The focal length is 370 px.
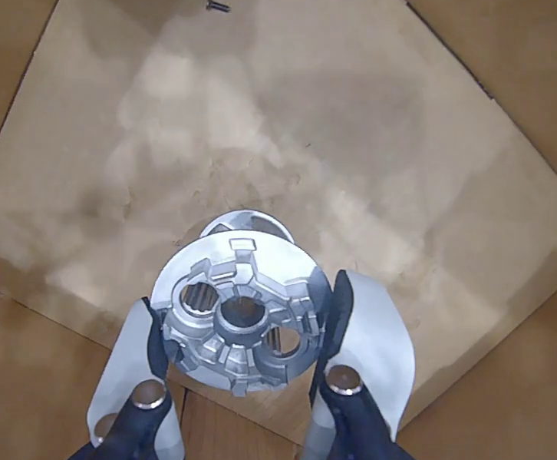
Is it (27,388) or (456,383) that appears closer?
(27,388)

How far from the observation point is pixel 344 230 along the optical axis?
0.666 feet

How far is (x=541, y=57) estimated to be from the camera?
0.437 ft

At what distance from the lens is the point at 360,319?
9.8cm

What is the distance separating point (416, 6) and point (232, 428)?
24.0 centimetres

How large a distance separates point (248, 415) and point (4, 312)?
6.10 inches

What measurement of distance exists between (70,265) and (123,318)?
0.132 feet

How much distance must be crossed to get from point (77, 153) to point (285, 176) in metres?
0.10

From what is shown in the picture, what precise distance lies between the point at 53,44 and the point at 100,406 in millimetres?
158

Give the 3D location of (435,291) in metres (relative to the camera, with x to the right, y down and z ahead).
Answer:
(0.091, 0.038, 0.221)

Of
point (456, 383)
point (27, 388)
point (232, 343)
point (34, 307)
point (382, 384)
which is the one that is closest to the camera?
point (382, 384)

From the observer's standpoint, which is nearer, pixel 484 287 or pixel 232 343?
pixel 232 343

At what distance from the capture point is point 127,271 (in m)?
0.19

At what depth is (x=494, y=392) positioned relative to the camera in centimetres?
22.0

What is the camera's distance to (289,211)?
19.6 cm

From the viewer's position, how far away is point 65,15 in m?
0.16

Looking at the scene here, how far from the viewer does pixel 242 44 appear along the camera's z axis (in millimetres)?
172

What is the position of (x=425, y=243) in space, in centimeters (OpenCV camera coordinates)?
(8.0, 0.9, 21.1)

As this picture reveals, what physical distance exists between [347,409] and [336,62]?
0.503ft

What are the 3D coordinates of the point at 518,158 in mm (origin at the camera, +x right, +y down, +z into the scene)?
(123, -36, 202)

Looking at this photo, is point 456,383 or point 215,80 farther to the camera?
point 456,383

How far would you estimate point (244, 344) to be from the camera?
0.11m

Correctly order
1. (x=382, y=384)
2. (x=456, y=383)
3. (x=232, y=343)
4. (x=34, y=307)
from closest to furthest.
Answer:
(x=382, y=384), (x=232, y=343), (x=34, y=307), (x=456, y=383)
